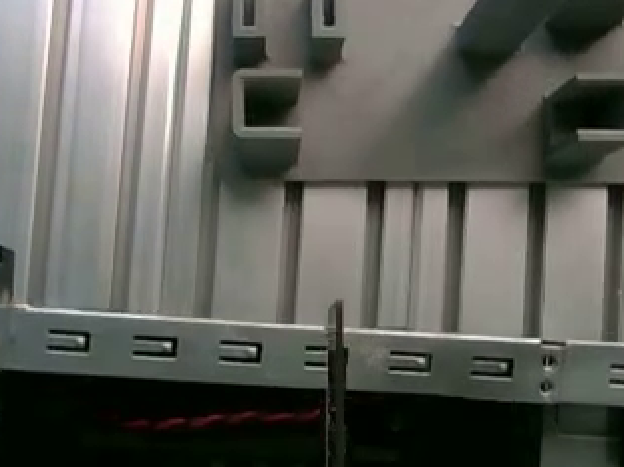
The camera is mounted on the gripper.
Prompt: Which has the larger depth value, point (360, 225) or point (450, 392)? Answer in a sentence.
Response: Point (360, 225) is further.

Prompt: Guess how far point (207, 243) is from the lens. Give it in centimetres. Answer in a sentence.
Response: It's about 37.4 cm away.

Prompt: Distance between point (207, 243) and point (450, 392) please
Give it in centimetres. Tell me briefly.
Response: Around 19.2 cm, point to point.

